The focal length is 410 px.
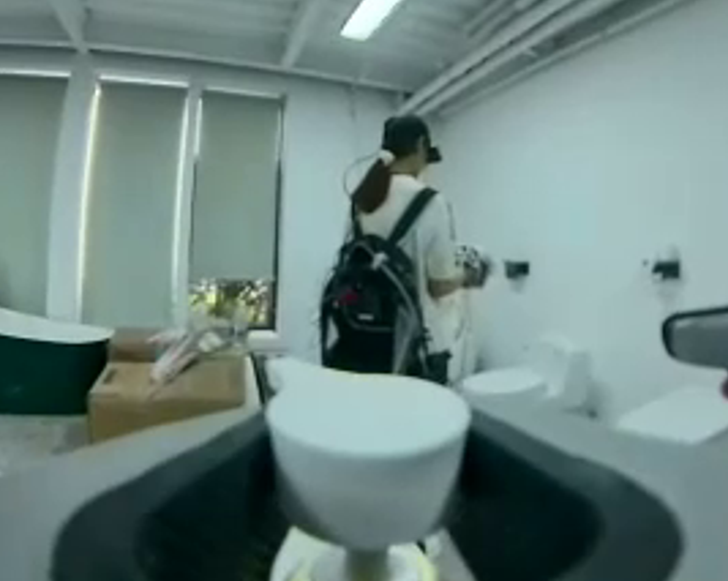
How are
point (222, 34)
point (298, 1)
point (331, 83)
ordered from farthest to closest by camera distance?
point (331, 83) → point (222, 34) → point (298, 1)

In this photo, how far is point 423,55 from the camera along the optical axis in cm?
320.1

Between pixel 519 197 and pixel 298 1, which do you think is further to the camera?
pixel 519 197

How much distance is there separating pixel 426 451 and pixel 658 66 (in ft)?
8.950

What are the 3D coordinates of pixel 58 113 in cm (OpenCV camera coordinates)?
(-246.1, -131.5, 259.6)

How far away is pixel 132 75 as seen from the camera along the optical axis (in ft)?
9.185

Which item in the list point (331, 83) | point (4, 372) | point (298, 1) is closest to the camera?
point (4, 372)

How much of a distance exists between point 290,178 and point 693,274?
297.8 centimetres

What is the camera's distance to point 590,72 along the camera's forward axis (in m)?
2.277

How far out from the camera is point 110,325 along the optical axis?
3.009 meters

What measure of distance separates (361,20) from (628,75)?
170.1 cm

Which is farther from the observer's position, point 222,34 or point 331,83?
point 331,83

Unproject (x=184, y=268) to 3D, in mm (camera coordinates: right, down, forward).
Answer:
(-1458, -142, 3189)

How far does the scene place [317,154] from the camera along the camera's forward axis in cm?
348.6

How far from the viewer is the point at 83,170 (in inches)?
107.25

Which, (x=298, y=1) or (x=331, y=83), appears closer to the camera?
(x=298, y=1)

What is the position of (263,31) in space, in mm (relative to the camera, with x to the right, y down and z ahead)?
(-814, -2057, 2808)

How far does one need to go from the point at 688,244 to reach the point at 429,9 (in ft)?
7.590

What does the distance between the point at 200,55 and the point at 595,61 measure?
2.970 metres

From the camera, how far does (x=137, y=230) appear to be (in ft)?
9.907

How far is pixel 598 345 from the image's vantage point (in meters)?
2.445

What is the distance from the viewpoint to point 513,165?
9.989ft

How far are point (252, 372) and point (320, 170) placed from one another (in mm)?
2111
